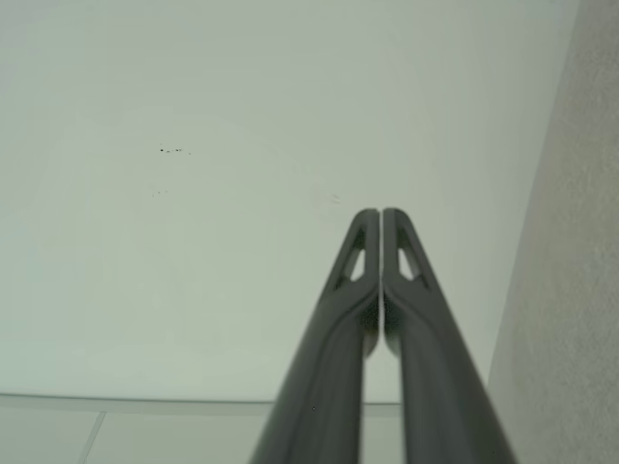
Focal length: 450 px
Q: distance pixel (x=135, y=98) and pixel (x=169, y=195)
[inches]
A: 6.6 inches.
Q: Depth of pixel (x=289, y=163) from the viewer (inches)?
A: 27.2 inches.
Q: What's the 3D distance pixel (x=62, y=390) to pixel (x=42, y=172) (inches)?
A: 26.3 inches.
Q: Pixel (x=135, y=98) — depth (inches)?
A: 26.0 inches.
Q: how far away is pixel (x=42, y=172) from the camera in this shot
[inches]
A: 30.5 inches.
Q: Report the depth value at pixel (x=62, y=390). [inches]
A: 47.4 inches.
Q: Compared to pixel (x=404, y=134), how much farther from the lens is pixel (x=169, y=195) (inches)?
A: 5.6 inches.
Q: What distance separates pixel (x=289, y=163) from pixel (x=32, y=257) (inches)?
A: 21.6 inches.
